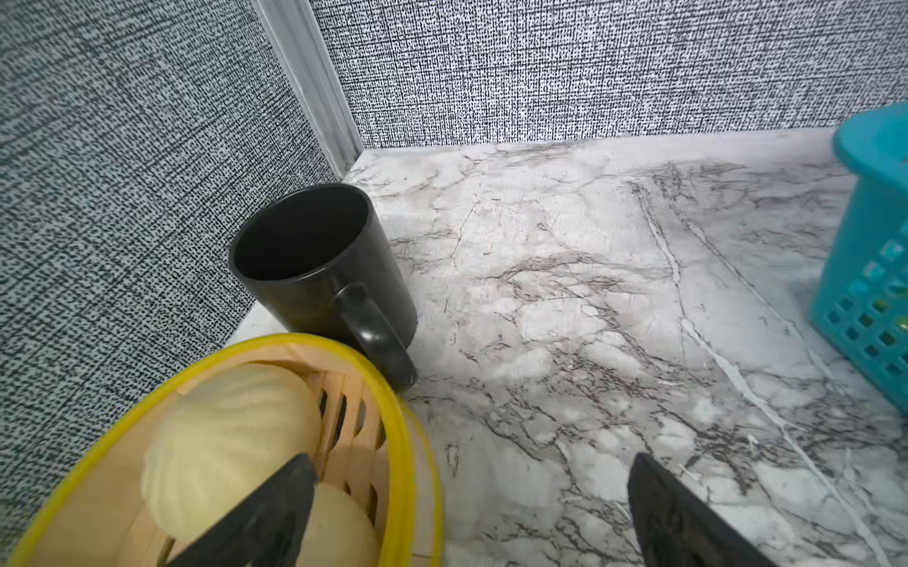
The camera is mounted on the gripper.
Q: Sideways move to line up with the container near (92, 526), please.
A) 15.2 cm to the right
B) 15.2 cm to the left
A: B) 15.2 cm to the left
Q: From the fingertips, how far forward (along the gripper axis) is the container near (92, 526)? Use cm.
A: 1.3 cm.
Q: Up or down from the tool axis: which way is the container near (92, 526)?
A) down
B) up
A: A) down
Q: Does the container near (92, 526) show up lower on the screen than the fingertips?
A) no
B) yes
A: B) yes
